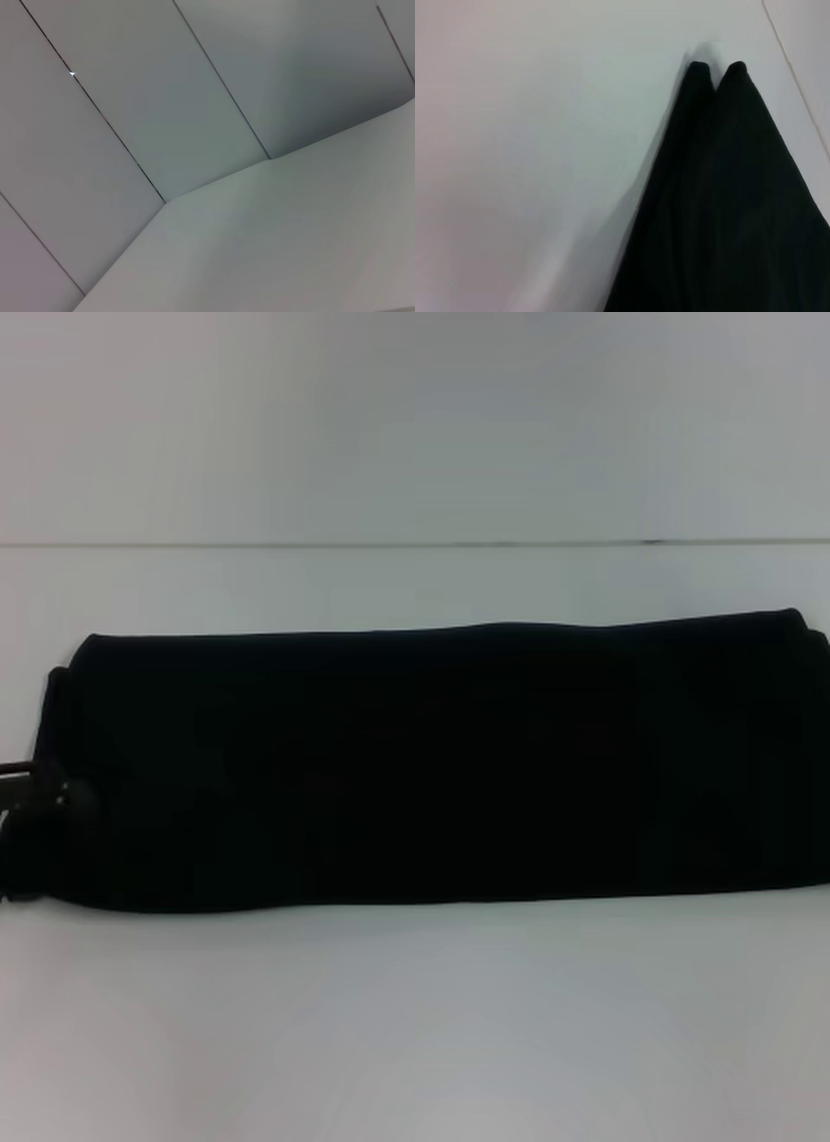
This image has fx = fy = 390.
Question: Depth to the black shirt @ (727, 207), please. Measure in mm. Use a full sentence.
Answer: The range from the camera to the black shirt @ (727, 207) is 255 millimetres.

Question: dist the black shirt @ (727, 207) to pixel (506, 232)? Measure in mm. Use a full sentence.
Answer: Taking depth into account, the black shirt @ (727, 207) and pixel (506, 232) are 153 millimetres apart.

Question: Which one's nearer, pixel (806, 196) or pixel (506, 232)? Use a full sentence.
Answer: Of pixel (806, 196) and pixel (506, 232), the lower depth value goes to pixel (506, 232).

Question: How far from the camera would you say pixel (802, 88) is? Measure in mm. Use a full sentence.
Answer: Pixel (802, 88) is at a depth of 401 millimetres.

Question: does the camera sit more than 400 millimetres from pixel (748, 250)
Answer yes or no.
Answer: no

